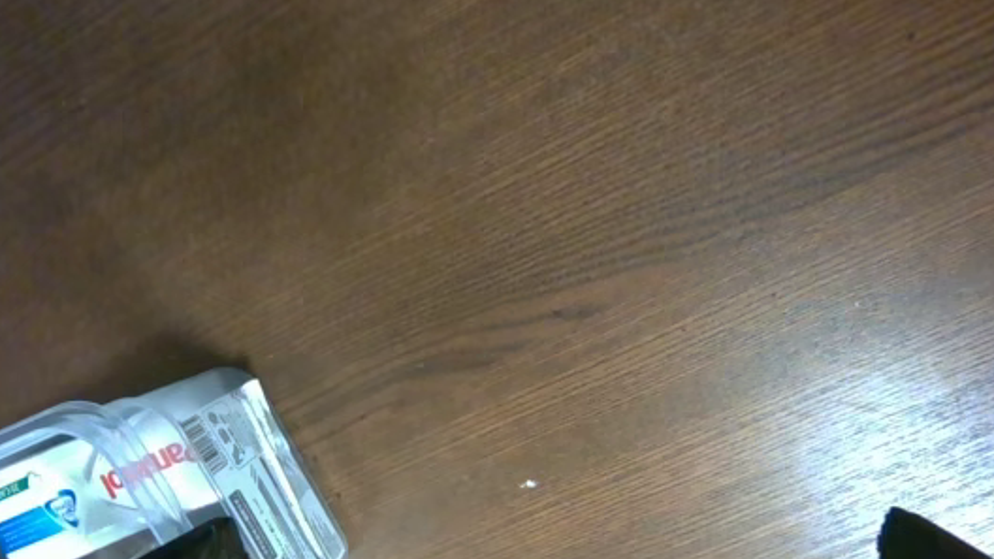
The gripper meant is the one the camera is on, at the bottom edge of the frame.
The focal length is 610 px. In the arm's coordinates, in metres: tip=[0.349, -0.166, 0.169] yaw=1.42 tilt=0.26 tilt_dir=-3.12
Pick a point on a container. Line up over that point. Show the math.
Container: pixel (98, 479)
Where the gripper would land: (559, 337)
Gap right in the picture ≈ -0.196 m
Gap up in the picture ≈ -0.059 m
Picture right, in the arm's axes = (cos(yaw), sin(yaw)) = (cos(1.42), sin(1.42)) = (0.150, 0.989)
Picture up, in the arm's axes = (-sin(yaw), cos(yaw)) = (-0.989, 0.150)
Move = gap right × picture right + gap up × picture up = -0.196 × (0.150, 0.989) + (-0.059) × (-0.989, 0.150) = (0.029, -0.203) m
Goal = tip + move = (0.349, -0.166) + (0.029, -0.203) = (0.378, -0.369) m
Length of the move = √(0.029² + (-0.203)²) = 0.205 m
Already lined up (within 0.02 m)? 0.205 ≥ 0.02, so no
